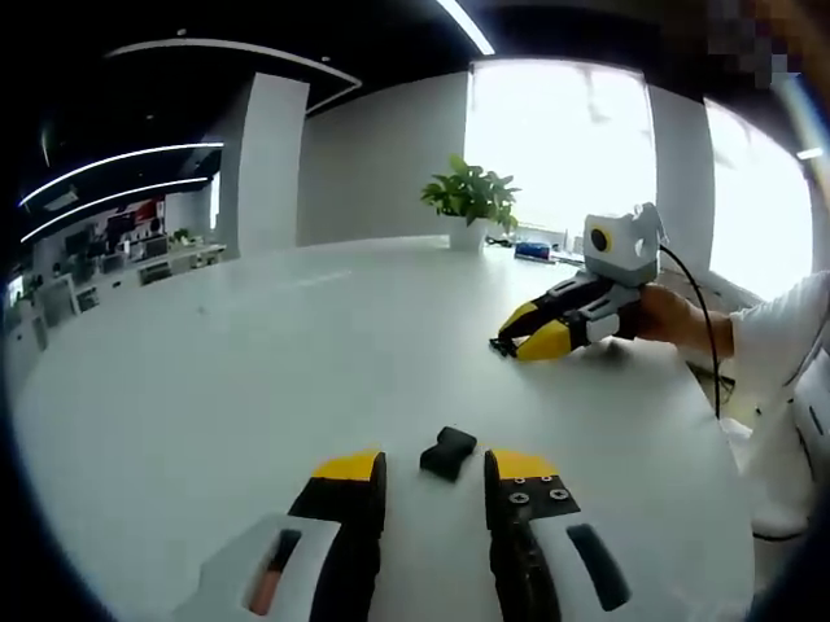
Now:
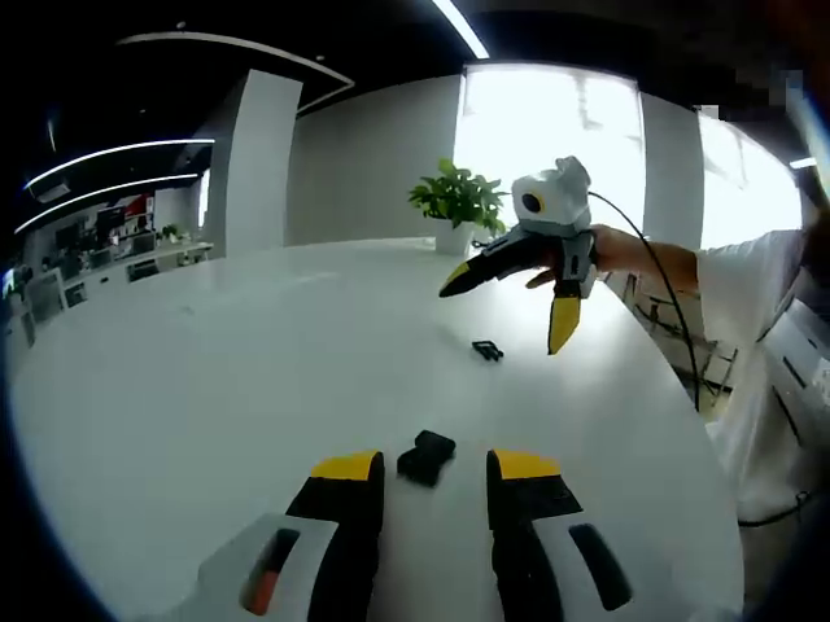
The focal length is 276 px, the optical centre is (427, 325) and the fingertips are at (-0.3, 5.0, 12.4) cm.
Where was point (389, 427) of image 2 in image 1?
[407, 425]
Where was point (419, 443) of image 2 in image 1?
[441, 440]
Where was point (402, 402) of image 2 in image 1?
[418, 401]
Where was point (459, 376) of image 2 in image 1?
[477, 374]
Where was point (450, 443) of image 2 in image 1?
[471, 440]
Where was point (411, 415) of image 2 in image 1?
[429, 413]
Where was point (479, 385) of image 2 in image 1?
[496, 382]
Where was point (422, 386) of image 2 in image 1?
[441, 385]
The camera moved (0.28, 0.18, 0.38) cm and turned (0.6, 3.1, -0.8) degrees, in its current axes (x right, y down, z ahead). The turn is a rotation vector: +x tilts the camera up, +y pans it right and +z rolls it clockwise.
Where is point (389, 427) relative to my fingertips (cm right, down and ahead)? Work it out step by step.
Match in image 1: (407, 425)
Lens distortion: small
Without the rotation = (407, 425) rotated by (-0.6, -3.1, 0.8) degrees = (390, 428)
Disparity in x = 390 - 389 = 1 px, too small to triangulate
Estimated depth ≈ 14.9 cm
Right of the camera ≈ -2.1 cm
Down from the camera ≈ 5.8 cm
Offset = (right, down, depth) - fingertips = (-2.1, 5.8, 14.9) - (-0.3, 5.0, 12.4) = (-1.8, 0.8, 2.5) cm
Between the fingers? no
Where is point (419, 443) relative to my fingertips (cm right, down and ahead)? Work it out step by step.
Match in image 1: (441, 440)
Lens distortion: small
Without the rotation = (441, 440) rotated by (-0.6, -3.1, 0.8) degrees = (424, 443)
Disparity in x = 424 - 419 = 5 px, too small to triangulate
Estimated depth ≈ 13.0 cm
Right of the camera ≈ -0.4 cm
Down from the camera ≈ 5.9 cm
Offset = (right, down, depth) - fingertips = (-0.4, 5.9, 13.0) - (-0.3, 5.0, 12.4) = (-0.1, 0.9, 0.6) cm
Between the fingers? maybe
